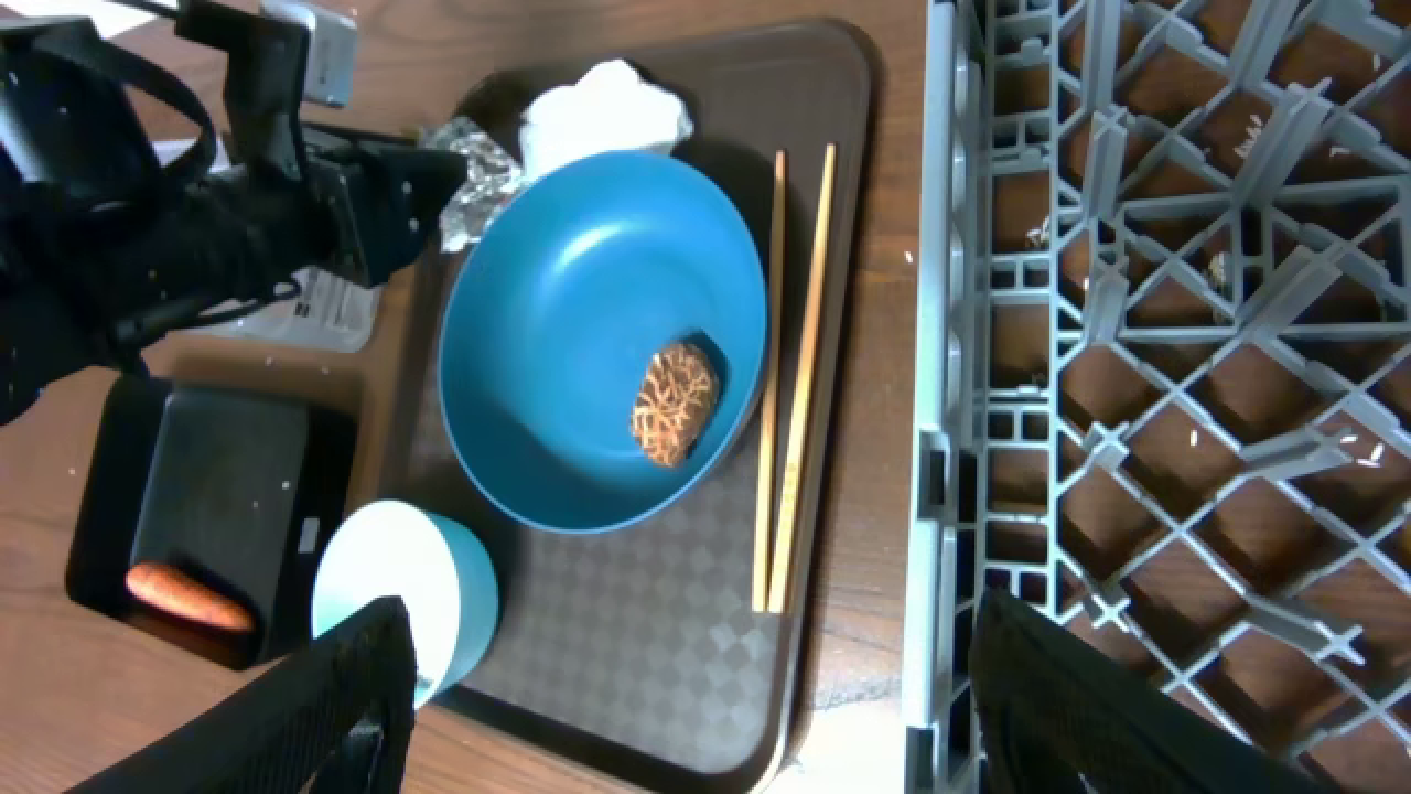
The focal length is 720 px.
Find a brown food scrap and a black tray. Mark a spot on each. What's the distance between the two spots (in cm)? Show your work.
Brown food scrap: pixel (677, 393), depth ≈ 36.8 cm
Black tray: pixel (633, 673), depth ≈ 38.1 cm
Offset in the image plane ≈ 15.1 cm
Depth offset = 38.1 − 36.8 = 1.3 cm
Distance = √(offset in the image plane² + depth offset²) = √(15.1² + 1.3²) = 15.2 cm
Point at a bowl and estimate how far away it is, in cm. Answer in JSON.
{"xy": [614, 272], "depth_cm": 42.6}
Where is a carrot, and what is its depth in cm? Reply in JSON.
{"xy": [164, 587], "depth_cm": 54.5}
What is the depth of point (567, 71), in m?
0.470
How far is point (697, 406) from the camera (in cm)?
36.6
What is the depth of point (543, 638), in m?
0.410
